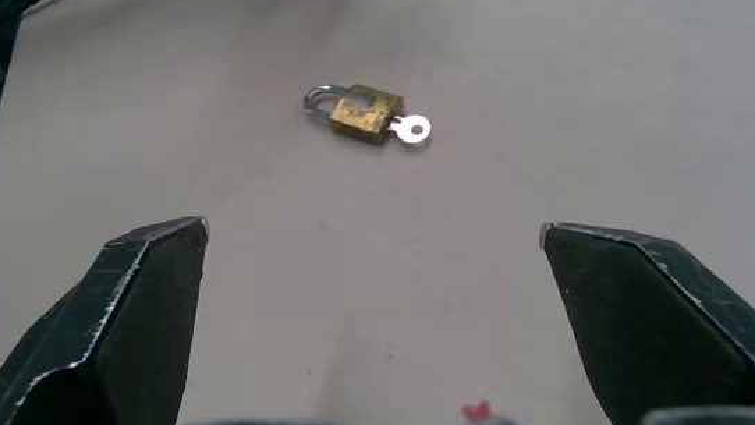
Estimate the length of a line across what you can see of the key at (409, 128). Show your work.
Actual size ≈ 1.6 cm
Edges: (390, 122), (429, 134)
Size in the image = sqrt((429 - 390)^2 + (134 - 122)^2) = 41 px
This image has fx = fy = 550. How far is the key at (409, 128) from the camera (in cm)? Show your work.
Depth = focal length * actual size / size in the image = 550 * 1.6 / 41 = 21.5 cm
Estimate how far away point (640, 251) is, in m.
0.07
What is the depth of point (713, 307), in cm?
6.4
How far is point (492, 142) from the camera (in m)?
0.22
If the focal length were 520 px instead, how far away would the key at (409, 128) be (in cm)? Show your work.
Depth = focal length * actual size / size in the image = 520 * 1.6 / 41 = 20.3 cm
